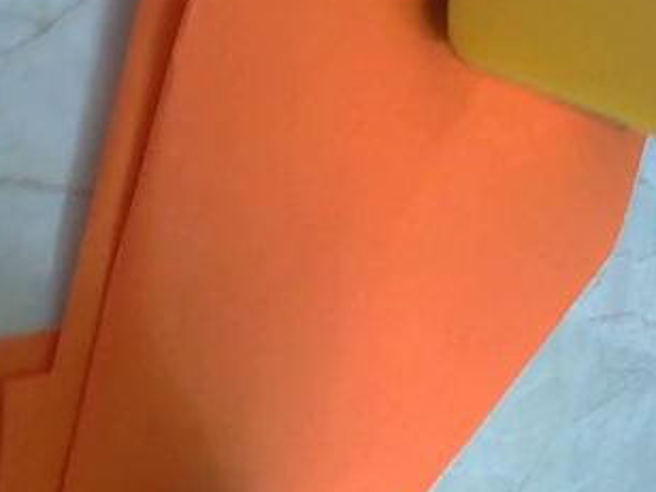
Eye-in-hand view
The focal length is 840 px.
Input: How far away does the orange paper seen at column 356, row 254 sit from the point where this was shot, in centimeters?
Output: Approx. 9.4 cm
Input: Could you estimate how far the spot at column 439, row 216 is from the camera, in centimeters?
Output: Approx. 10.3 cm
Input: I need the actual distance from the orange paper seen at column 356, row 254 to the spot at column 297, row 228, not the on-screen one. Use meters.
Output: Approx. 0.011 m
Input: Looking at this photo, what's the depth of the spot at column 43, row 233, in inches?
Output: Approx. 2.6 in
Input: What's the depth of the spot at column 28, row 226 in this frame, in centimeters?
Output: Approx. 6.5 cm
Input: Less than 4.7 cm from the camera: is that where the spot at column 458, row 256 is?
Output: No
